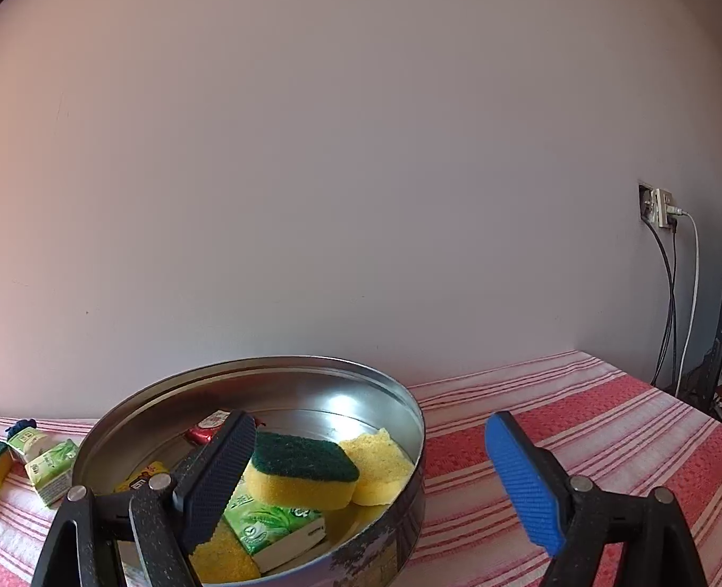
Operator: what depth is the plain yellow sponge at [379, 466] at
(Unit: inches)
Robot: Around 9 inches
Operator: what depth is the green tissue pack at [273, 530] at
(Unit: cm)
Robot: Around 15 centimetres
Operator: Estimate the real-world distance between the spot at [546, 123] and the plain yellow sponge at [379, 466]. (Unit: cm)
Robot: Around 50 centimetres
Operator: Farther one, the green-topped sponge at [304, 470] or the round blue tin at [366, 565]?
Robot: The green-topped sponge
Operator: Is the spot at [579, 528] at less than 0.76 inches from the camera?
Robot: No
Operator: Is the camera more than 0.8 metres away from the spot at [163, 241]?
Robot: No
